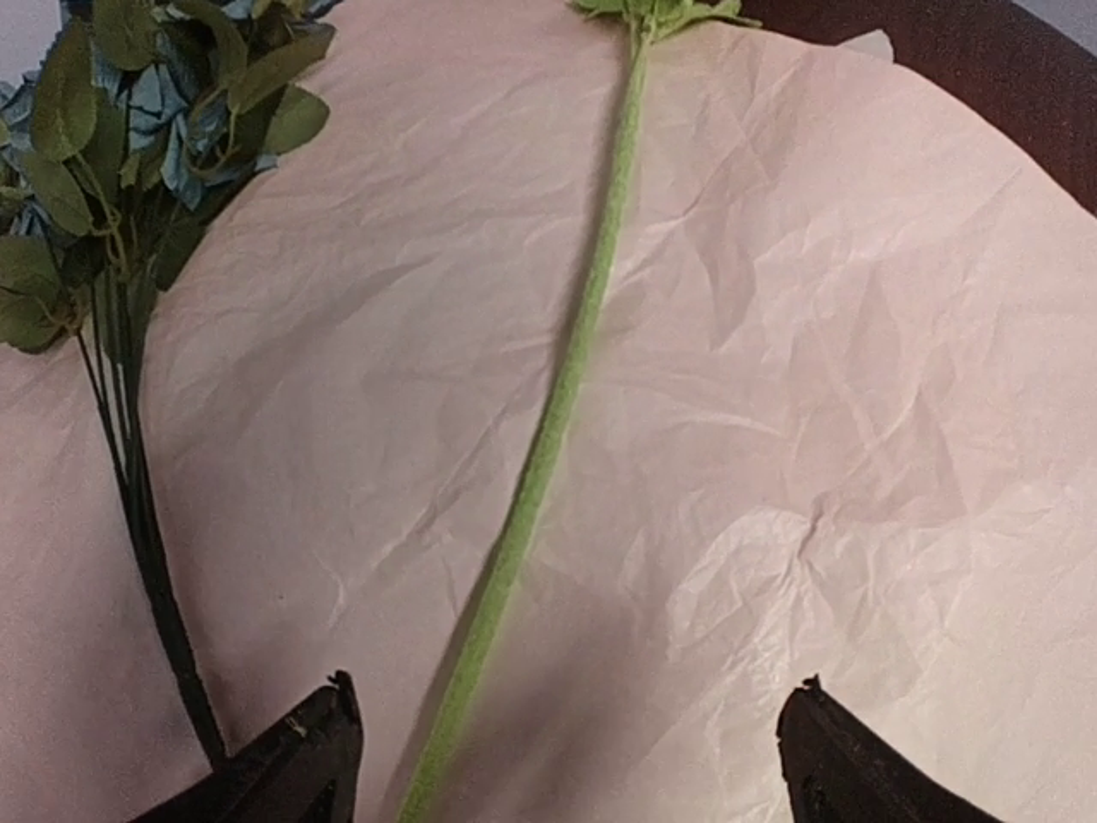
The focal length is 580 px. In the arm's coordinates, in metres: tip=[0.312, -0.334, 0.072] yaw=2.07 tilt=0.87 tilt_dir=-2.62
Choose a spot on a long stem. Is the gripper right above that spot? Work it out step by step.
Long stem: pixel (511, 544)
Going straight down, the gripper lands at: (577, 709)
Offset right in the image: about -0.017 m
Offset up in the image: about 0.044 m
Image right, in the arm's axes = (cos(yaw), sin(yaw)) = (cos(2.07), sin(2.07)) = (-0.479, 0.878)
Image up, in the arm's axes = (-sin(yaw), cos(yaw)) = (-0.878, -0.479)
Move = offset right * image right + offset up * image up = -0.017 * (-0.479, 0.878) + 0.044 * (-0.878, -0.479) = (-0.030, -0.036) m
New position = tip + move = (0.312, -0.334) + (-0.030, -0.036) = (0.282, -0.370) m
Distance to move = sqrt((-0.030)^2 + (-0.036)^2) = 0.047 m
Lined up (within 0.02 m)? 0.047 >= 0.02, so no
